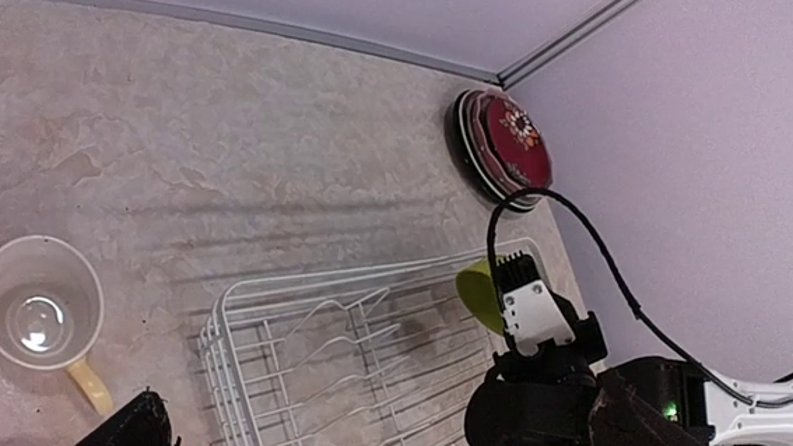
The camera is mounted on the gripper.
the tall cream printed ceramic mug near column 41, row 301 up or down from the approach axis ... down
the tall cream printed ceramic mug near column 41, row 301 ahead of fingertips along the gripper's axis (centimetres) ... 18
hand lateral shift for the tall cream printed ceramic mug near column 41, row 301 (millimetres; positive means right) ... -253
